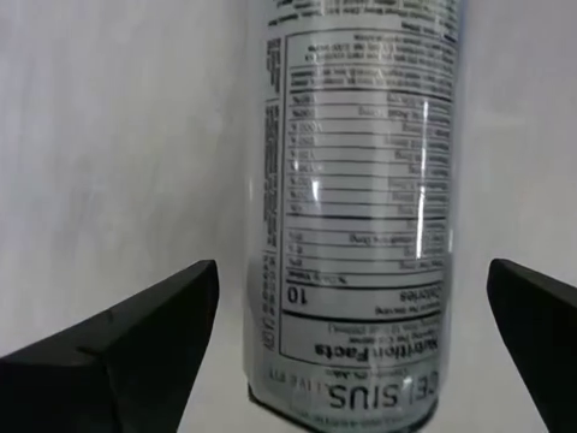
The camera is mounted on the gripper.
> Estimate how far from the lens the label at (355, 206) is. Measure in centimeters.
8.2 centimeters
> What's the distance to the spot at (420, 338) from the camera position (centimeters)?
8.7 centimeters
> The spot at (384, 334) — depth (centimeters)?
8.5 centimeters
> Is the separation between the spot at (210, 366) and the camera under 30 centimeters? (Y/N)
Y
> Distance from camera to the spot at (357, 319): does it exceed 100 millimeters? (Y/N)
N
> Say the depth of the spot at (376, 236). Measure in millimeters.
83 millimeters
